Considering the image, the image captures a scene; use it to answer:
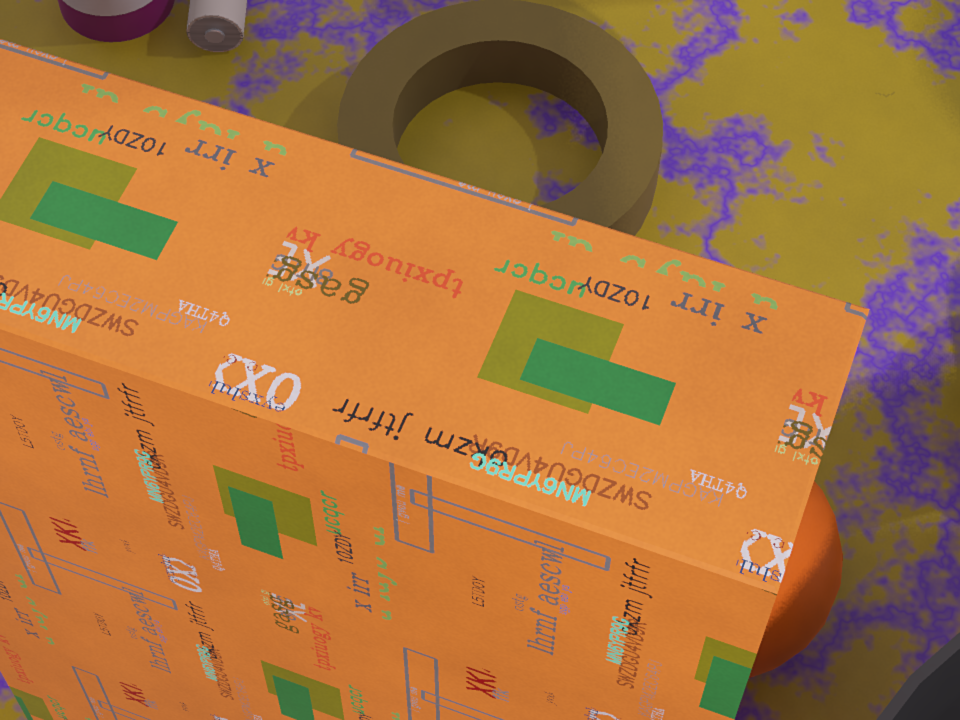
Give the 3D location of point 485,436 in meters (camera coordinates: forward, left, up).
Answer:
(0.323, -0.001, -0.013)

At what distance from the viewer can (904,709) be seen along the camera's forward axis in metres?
0.477

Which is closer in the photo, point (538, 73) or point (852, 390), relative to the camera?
point (852, 390)

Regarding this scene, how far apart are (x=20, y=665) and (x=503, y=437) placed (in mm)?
232

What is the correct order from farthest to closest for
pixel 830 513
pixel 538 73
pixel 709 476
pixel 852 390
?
pixel 538 73 > pixel 852 390 > pixel 830 513 > pixel 709 476

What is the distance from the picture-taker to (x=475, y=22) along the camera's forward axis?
0.696 metres

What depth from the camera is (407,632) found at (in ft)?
1.258

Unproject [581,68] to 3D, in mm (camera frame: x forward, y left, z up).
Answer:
(686, -36, 105)

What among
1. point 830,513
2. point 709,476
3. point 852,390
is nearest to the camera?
point 709,476

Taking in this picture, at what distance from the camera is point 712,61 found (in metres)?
0.719

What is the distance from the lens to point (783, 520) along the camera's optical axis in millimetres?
315

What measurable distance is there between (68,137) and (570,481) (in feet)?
0.381

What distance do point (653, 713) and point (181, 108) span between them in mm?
147

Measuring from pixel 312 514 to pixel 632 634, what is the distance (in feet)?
0.205

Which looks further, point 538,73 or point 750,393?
point 538,73

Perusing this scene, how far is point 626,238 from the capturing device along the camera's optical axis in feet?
1.129

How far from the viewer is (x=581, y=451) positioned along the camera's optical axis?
1.055ft

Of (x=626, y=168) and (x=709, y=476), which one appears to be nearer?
(x=709, y=476)

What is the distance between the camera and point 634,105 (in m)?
0.677

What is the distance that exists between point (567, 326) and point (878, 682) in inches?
11.76

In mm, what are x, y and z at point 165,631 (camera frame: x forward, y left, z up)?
(438, 72, -62)

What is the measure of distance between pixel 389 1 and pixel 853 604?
0.293 meters

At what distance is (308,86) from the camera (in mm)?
711
